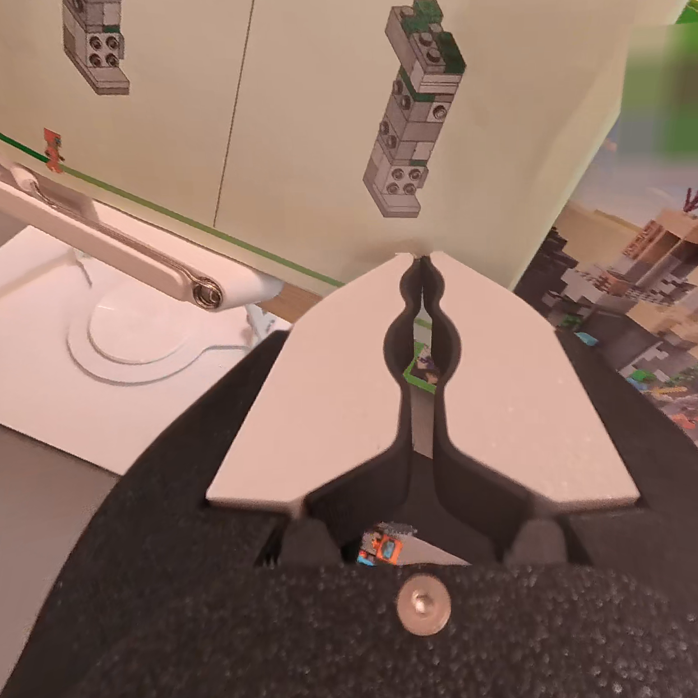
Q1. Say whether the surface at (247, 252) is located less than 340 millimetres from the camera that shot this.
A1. Yes

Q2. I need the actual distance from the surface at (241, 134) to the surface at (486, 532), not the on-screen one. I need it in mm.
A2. 117 millimetres

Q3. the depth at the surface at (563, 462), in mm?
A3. 67 millimetres

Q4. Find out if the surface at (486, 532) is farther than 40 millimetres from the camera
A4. Yes

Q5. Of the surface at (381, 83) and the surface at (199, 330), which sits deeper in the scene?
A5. The surface at (199, 330)

